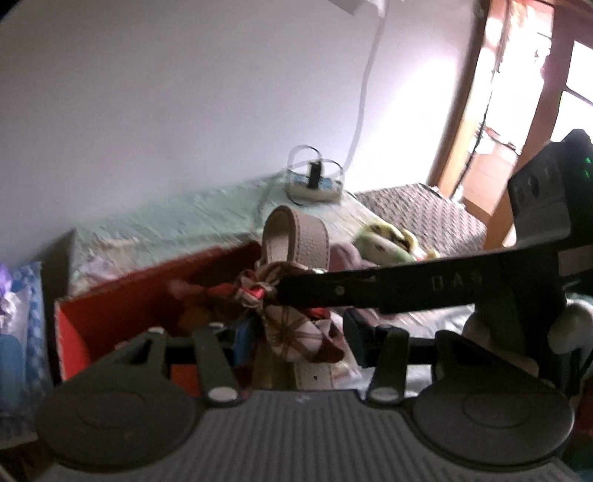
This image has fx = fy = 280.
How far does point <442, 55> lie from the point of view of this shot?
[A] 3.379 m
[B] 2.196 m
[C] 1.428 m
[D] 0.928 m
[D] 0.928 m
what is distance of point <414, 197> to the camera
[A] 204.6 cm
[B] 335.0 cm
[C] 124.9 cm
[C] 124.9 cm
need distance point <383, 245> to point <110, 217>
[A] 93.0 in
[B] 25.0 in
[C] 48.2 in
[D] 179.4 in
[B] 25.0 in
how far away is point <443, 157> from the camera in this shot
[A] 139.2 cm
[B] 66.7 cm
[A] 139.2 cm
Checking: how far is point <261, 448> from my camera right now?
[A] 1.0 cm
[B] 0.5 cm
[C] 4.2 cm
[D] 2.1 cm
[C] 4.2 cm
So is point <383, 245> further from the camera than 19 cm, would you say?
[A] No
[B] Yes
[B] Yes
